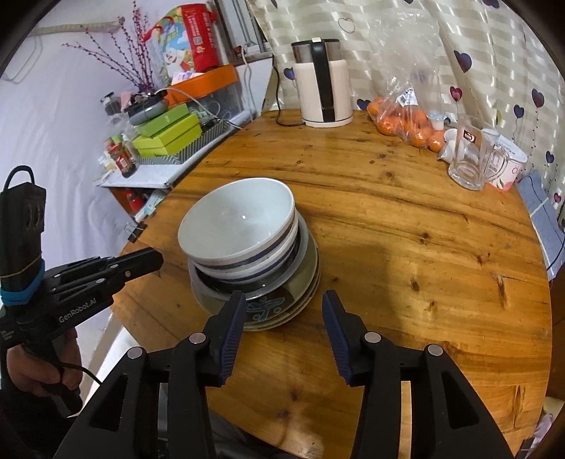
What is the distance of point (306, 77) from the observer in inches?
15.92

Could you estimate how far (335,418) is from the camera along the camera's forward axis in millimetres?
144

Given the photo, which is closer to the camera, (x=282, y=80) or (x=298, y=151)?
(x=298, y=151)

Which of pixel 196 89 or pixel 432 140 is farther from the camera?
pixel 196 89

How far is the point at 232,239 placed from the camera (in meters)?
0.203

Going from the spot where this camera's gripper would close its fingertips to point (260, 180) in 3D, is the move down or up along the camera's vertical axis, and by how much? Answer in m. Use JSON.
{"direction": "up", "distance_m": 0.098}

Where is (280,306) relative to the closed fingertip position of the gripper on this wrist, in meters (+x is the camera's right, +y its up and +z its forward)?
(-0.003, -0.026, 0.067)

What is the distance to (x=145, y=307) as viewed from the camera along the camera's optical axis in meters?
0.266

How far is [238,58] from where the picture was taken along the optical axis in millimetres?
598

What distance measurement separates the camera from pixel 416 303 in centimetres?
19.5

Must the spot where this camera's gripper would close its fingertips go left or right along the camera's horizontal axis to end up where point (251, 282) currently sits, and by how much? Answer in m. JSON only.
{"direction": "left", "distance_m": 0.027}

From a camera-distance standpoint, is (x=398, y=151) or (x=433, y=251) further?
(x=398, y=151)

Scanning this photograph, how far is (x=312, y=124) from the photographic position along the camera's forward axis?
0.505m

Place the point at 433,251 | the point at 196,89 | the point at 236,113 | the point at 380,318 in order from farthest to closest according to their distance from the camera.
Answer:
1. the point at 236,113
2. the point at 196,89
3. the point at 433,251
4. the point at 380,318

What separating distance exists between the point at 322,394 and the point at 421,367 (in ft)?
0.459

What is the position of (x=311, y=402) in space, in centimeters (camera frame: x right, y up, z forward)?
(2.7, -15.1, 15.9)

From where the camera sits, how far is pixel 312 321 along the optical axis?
213mm

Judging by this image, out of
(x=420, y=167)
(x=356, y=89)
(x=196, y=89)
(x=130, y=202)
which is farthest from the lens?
(x=130, y=202)

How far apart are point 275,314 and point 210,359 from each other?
0.126 m

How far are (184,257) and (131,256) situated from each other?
15.4cm

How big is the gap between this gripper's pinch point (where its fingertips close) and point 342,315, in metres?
0.045

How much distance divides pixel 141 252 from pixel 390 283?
25.7 centimetres

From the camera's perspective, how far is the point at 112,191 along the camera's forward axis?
0.877 meters

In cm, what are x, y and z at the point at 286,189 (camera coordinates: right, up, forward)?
(0.4, 4.6, 19.5)

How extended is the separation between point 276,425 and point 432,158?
0.501m

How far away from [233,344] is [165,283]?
0.255m

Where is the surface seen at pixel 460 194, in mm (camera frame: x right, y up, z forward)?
(300, 76, 269)
